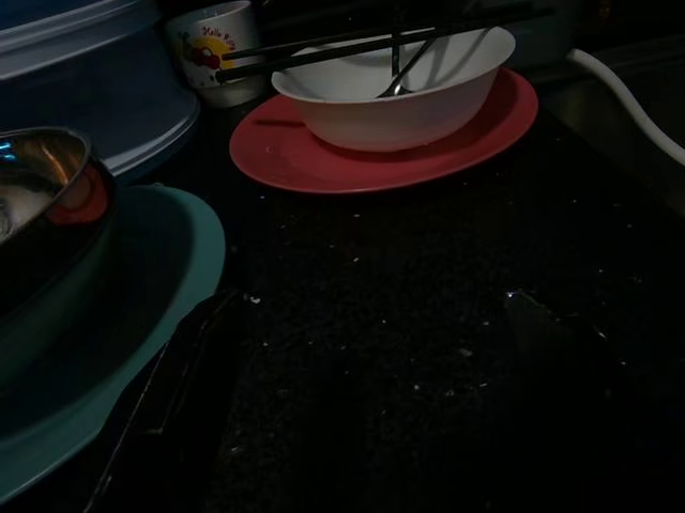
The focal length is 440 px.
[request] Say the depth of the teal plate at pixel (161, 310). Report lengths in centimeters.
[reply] Roughly 20.2 cm
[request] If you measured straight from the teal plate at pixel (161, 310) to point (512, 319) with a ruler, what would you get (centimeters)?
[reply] Roughly 16.0 cm
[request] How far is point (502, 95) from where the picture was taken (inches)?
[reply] Roughly 12.0 in
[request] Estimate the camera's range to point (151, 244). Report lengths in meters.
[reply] Roughly 0.245 m
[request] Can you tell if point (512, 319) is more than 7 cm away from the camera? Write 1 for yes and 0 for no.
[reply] 1
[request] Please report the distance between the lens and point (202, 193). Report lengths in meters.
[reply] Roughly 0.303 m
